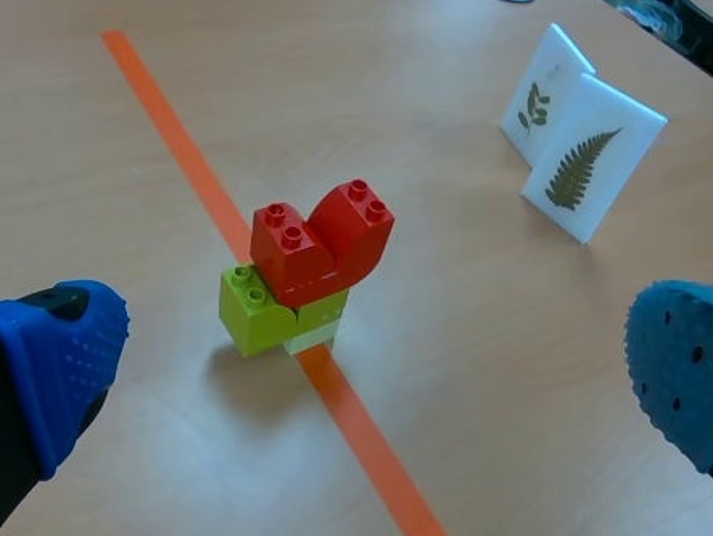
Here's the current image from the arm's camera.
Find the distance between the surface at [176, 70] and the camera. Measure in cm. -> 51.4 centimetres
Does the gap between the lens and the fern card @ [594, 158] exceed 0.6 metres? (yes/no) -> No
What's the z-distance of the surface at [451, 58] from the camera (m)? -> 0.614 metres
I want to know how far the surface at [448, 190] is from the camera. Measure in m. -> 0.487 metres
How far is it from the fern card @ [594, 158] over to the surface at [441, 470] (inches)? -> 9.9 inches
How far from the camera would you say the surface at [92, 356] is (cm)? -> 10.1 centimetres
